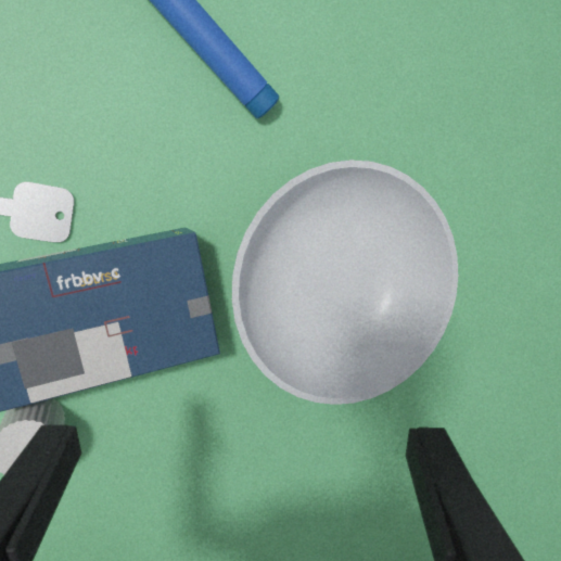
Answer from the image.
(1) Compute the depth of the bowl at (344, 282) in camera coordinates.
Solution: approx. 28.5 centimetres
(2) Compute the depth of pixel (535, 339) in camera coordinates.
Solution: approx. 33.7 centimetres
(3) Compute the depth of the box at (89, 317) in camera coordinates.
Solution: approx. 22.0 centimetres
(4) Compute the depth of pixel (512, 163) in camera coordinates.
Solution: approx. 31.0 centimetres
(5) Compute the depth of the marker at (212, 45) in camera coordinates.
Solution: approx. 23.5 centimetres
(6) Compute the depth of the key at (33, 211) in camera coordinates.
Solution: approx. 23.5 centimetres
